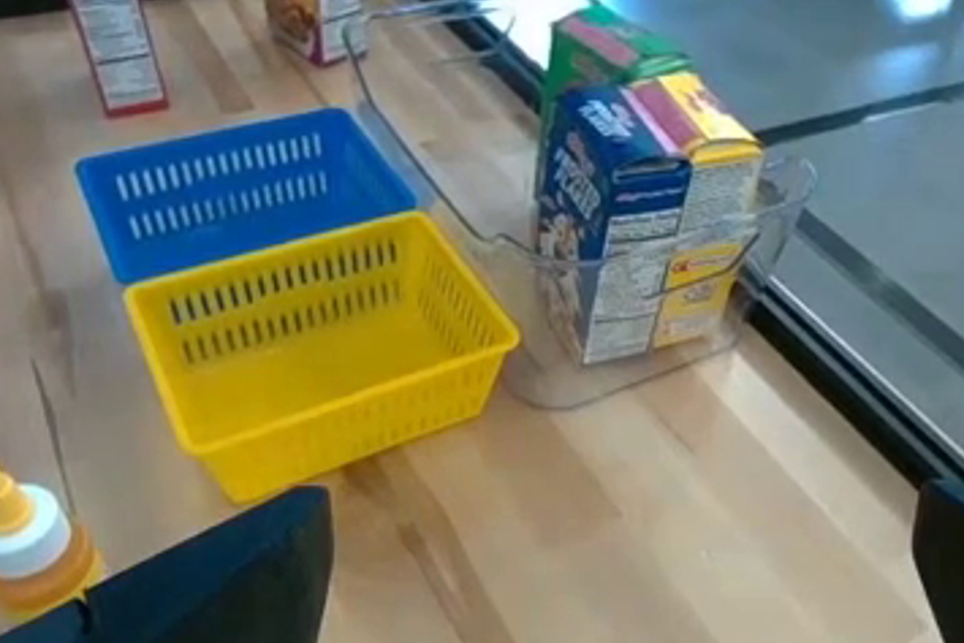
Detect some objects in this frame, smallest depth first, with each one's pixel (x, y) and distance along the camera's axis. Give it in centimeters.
blue cereal box: [615, 188], 39.0 cm
yellow plastic basket: [278, 367], 45.3 cm
green box: [593, 44], 46.3 cm
blue plastic basket: [172, 204], 50.1 cm

